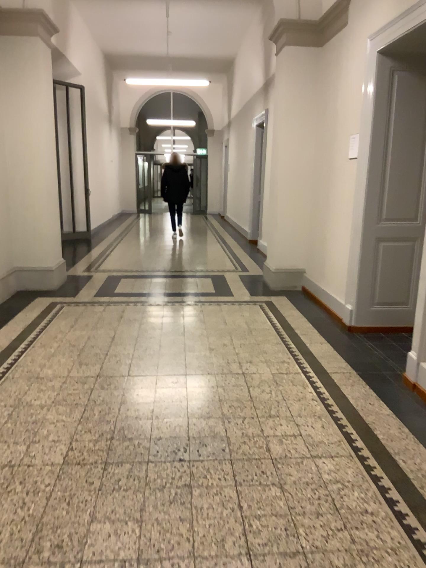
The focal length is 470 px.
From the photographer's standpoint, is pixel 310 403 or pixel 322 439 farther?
pixel 310 403

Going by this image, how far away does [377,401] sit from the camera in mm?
2844

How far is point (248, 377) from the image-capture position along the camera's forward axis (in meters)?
3.24

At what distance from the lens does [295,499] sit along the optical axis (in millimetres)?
2004

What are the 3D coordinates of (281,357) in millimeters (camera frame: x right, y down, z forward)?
(530, 605, 3594)

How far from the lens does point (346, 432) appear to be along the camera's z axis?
253 centimetres

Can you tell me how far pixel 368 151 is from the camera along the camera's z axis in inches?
155

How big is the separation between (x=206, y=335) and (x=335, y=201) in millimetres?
1921

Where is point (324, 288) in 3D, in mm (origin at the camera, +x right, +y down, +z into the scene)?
(1168, 112, 4934)

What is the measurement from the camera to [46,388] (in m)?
2.98

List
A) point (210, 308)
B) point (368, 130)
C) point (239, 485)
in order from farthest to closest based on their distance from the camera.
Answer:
point (210, 308) > point (368, 130) > point (239, 485)

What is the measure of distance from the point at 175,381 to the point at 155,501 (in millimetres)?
1181

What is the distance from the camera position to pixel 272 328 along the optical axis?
4.25 m

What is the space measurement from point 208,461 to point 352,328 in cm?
239

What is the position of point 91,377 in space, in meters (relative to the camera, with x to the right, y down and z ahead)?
(-0.81, 0.66, 3.15)

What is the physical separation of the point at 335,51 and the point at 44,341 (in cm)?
405

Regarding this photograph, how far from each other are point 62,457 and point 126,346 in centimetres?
152

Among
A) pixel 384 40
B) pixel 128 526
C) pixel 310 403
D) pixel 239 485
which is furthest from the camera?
pixel 384 40

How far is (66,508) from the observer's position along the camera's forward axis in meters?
1.93

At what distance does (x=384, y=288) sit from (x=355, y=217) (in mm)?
700

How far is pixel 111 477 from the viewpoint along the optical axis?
2.13m

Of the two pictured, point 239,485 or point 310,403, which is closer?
point 239,485

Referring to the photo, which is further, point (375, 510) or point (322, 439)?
point (322, 439)
